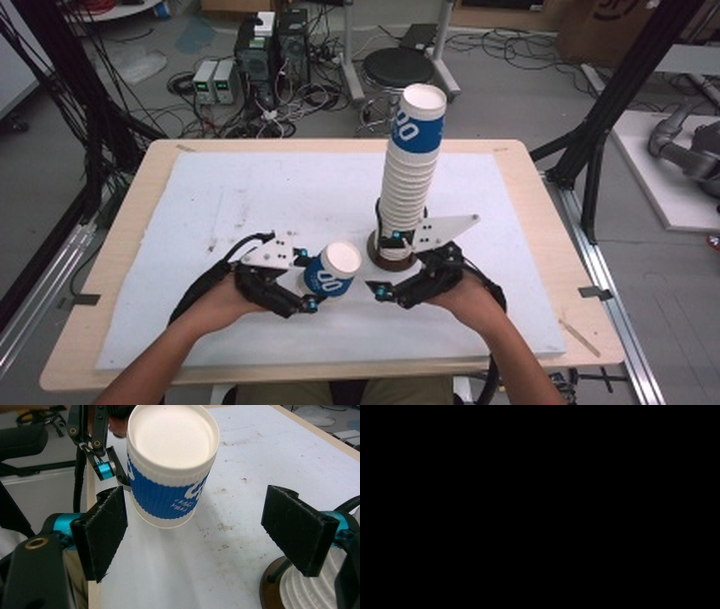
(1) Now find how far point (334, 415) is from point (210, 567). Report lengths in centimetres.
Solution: It's about 263.7 cm.
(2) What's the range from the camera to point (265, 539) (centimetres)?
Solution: Around 25.0 cm.
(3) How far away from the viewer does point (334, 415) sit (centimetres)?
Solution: 199.0 cm, roughly.
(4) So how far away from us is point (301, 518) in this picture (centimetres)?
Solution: Roughly 7.7 cm from the viewpoint.
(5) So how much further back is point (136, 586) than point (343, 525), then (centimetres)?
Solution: The gap is 13.8 cm.
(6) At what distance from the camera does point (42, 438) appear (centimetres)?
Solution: Looks like 33.8 cm.
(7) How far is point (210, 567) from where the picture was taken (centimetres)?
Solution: Close to 22.6 cm.
